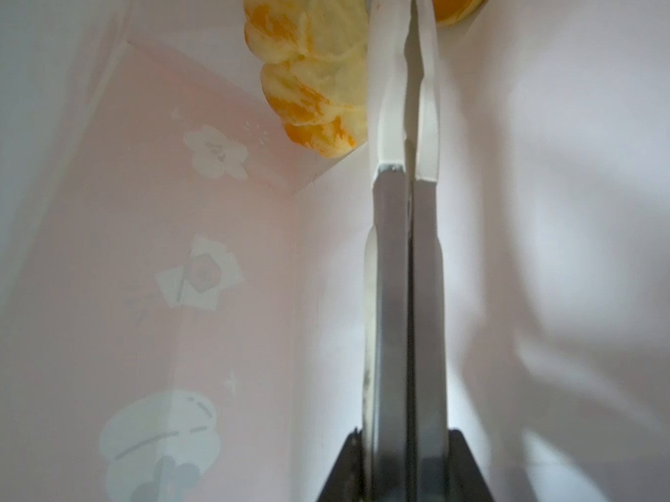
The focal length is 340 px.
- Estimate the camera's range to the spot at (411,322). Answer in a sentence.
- The image puts the spot at (411,322) at a depth of 8 cm.
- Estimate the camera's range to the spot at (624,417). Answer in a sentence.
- The image puts the spot at (624,417) at a depth of 9 cm.
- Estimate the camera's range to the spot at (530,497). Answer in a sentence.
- The image puts the spot at (530,497) at a depth of 12 cm.
